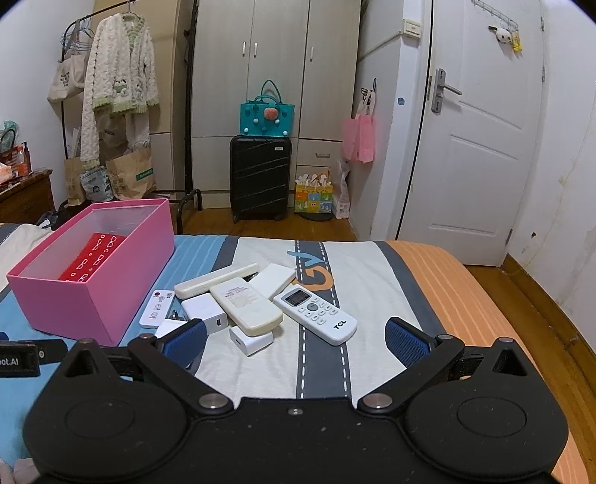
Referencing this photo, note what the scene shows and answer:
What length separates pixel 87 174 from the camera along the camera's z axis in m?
1.343

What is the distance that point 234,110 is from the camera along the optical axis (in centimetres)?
160.8

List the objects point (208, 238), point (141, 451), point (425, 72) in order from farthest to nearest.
1. point (425, 72)
2. point (208, 238)
3. point (141, 451)

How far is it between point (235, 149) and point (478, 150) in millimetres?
1357

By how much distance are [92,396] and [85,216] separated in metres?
0.600

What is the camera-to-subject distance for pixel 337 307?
1.372 feet

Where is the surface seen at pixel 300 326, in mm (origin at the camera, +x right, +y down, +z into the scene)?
(4, 119, 378)

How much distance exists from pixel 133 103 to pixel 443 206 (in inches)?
72.68

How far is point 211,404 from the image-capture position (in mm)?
52

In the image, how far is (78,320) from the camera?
0.881 ft

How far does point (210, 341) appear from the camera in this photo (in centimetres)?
33.8

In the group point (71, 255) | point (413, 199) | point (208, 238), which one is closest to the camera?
point (71, 255)

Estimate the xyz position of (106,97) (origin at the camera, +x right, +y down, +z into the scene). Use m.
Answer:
(-0.987, -0.779, 1.049)

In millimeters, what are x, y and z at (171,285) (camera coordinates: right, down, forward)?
(-218, 73, 442)

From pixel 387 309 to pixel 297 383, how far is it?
0.198 meters

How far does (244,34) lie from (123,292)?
1.761 meters

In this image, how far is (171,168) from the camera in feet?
5.809

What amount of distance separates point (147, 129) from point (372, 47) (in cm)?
154.3

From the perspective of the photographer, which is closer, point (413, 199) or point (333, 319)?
point (333, 319)

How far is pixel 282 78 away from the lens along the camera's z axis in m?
1.576

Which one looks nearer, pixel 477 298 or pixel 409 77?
pixel 477 298

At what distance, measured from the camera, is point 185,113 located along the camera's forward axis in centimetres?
172.6

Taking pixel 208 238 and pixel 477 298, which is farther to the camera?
pixel 208 238
